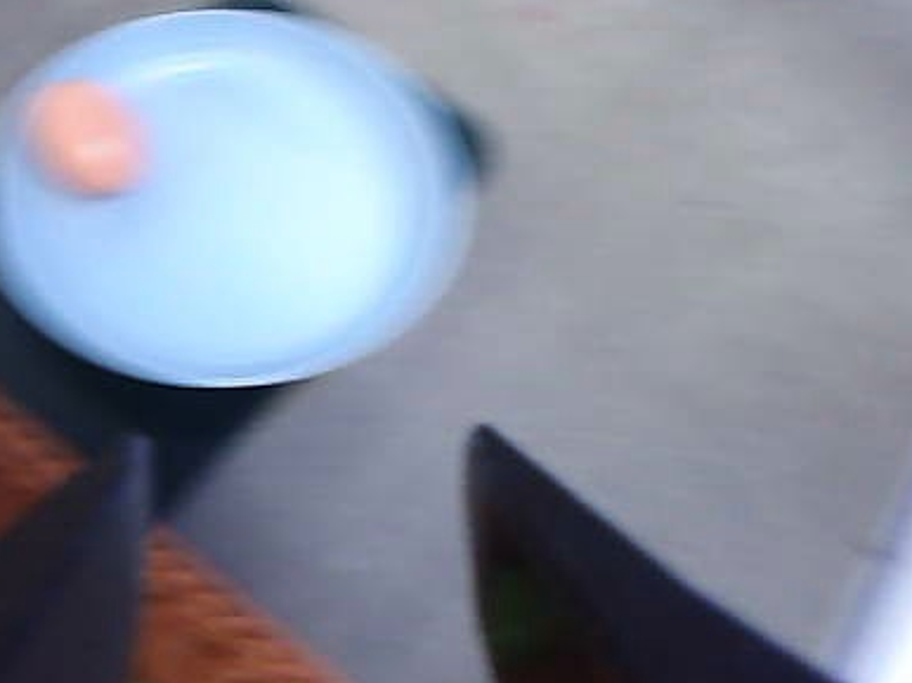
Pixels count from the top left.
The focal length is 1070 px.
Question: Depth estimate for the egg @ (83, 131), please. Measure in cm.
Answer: 46.1

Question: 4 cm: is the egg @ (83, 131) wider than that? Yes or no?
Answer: Yes.

